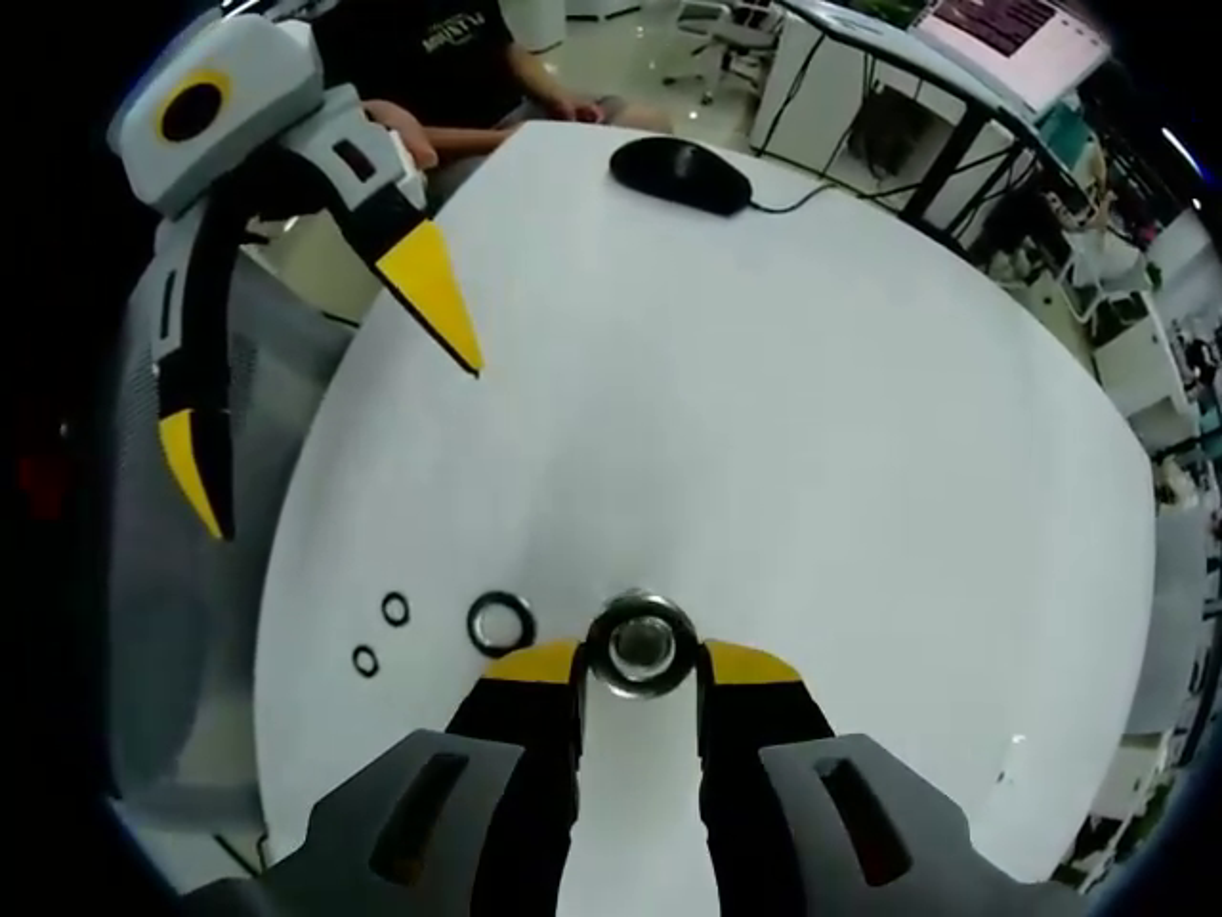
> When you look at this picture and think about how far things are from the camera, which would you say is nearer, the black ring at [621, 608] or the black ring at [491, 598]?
black ring at [621, 608]
